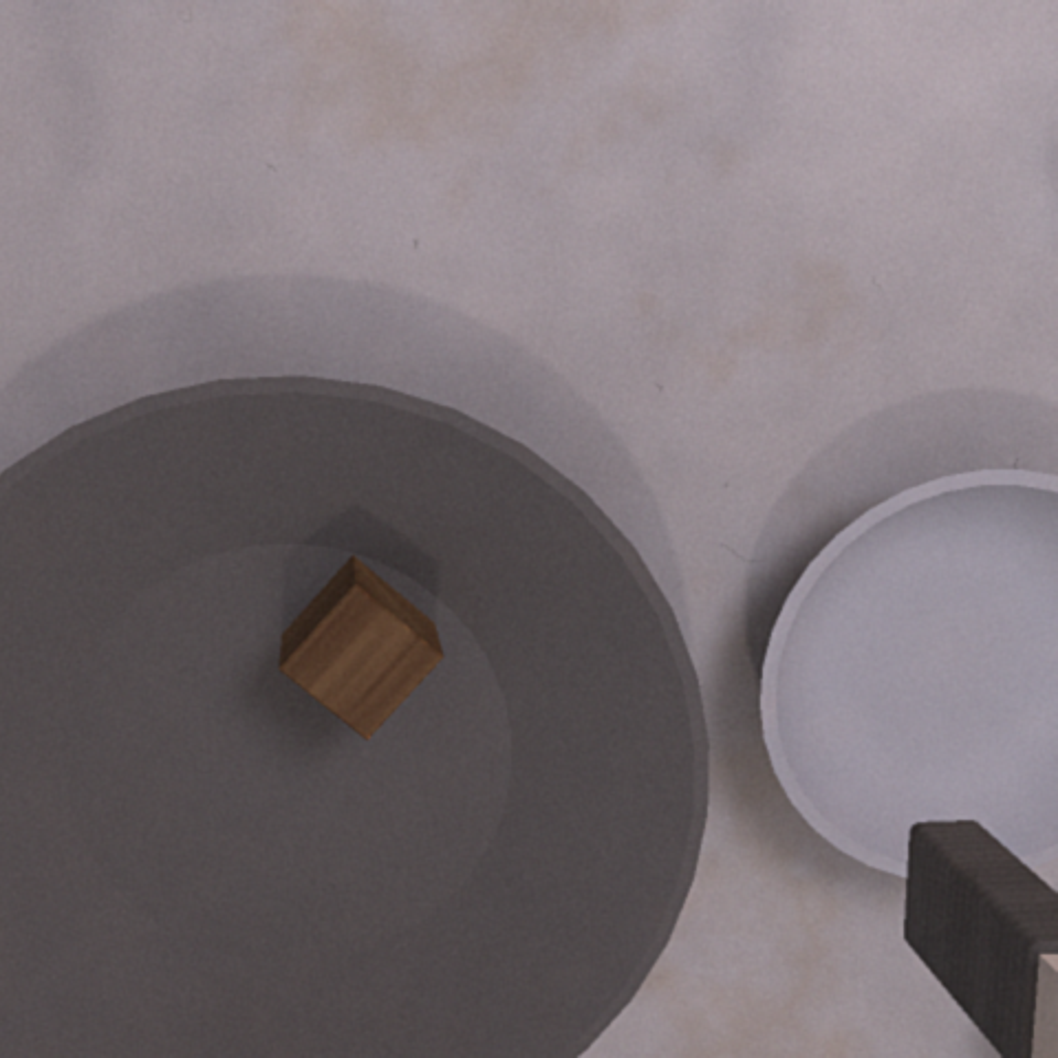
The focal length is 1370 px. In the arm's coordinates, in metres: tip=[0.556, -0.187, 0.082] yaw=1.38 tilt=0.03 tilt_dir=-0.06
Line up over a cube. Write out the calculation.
Cube: at (360, 649)
Where the gripper would land: (391, 632)
Gap right in the image ≈ -0.006 m
Gap up in the image ≈ -0.003 m
Image right, in the arm's axes = (cos(yaw), sin(yaw)) = (cos(1.38), sin(1.38)) = (0.190, 0.982)
Image up, in the arm's axes = (-sin(yaw), cos(yaw)) = (-0.982, 0.190)
Move = gap right × image right + gap up × image up = -0.006 × (0.190, 0.982) + (-0.003) × (-0.982, 0.190) = (0.002, -0.006) m
New position = tip + move = (0.556, -0.187) + (0.002, -0.006) = (0.558, -0.193) m
Distance to move = √(0.002² + (-0.006)²) = 0.006 m
Lined up already (within 0.02 m)? 0.006 < 0.02, so yes
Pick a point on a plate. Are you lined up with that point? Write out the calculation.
Plate: at (239, 801)
Where the gripper would land: (391, 632)
Gap right in the image ≈ -0.031 m
Gap up in the image ≈ -0.044 m
Image right, in the arm's axes = (cos(yaw), sin(yaw)) = (cos(1.38), sin(1.38)) = (0.190, 0.982)
Image up, in the arm's axes = (-sin(yaw), cos(yaw)) = (-0.982, 0.190)
Move = gap right × image right + gap up × image up = -0.031 × (0.190, 0.982) + (-0.044) × (-0.982, 0.190) = (0.037, -0.039) m
New position = tip + move = (0.556, -0.187) + (0.037, -0.039) = (0.593, -0.226) m
Distance to move = √(0.037² + (-0.039)²) = 0.054 m
Lined up (within 0.02 m)? 0.054 ≥ 0.02, so no
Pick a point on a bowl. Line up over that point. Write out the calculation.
Bowl: at (924, 671)
Where the gripper would land: (391, 632)
Gap right in the image ≈ 0.112 m
Gap up in the image ≈ -0.020 m
Image right, in the arm's axes = (cos(yaw), sin(yaw)) = (cos(1.38), sin(1.38)) = (0.190, 0.982)
Image up, in the arm's axes = (-sin(yaw), cos(yaw)) = (-0.982, 0.190)
Move = gap right × image right + gap up × image up = 0.112 × (0.190, 0.982) + (-0.020) × (-0.982, 0.190) = (0.041, 0.106) m
New position = tip + move = (0.556, -0.187) + (0.041, 0.106) = (0.597, -0.081) m
Distance to move = √(0.041² + 0.106²) = 0.114 m
Lined up already (within 0.02 m)? 0.114 ≥ 0.02, so no
